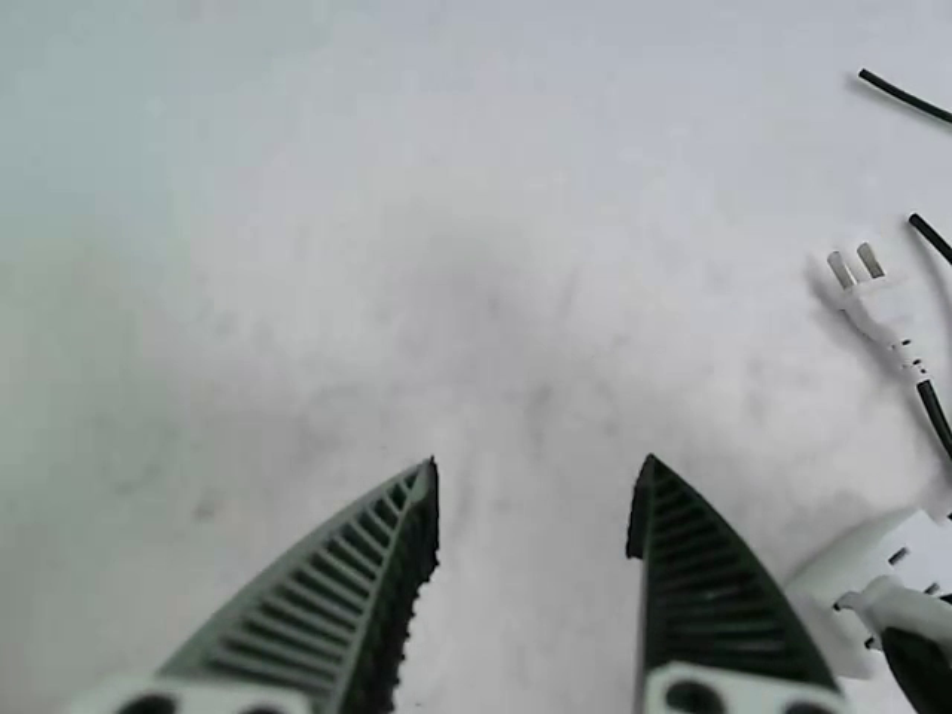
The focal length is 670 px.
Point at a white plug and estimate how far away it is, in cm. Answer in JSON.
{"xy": [873, 304], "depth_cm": 20.8}
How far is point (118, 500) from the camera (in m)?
0.186
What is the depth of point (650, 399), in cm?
20.1
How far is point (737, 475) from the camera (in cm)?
19.6
